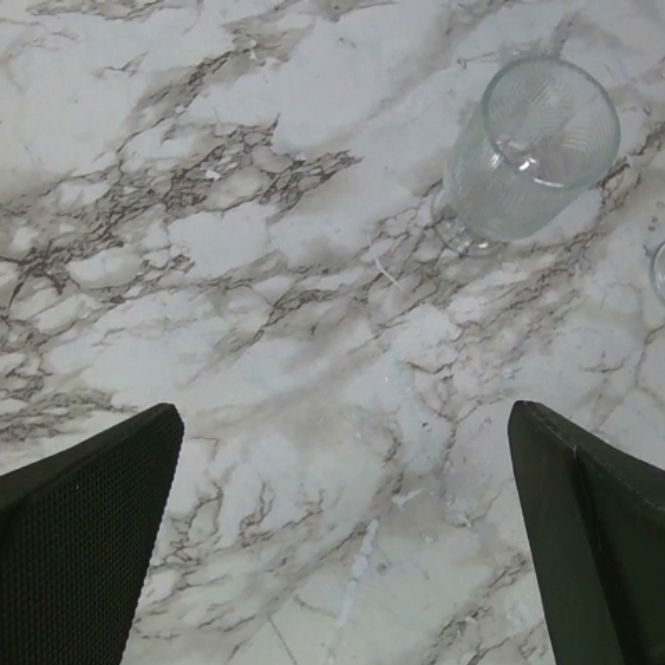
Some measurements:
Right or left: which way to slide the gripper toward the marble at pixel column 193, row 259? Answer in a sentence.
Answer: With respect to the fingers, the marble at pixel column 193, row 259 is located on the left.
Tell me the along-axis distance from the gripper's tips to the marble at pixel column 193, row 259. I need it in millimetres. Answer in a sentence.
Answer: Only counting the approach direction, the marble at pixel column 193, row 259 is forward of the fingertip plane by 181 millimetres.
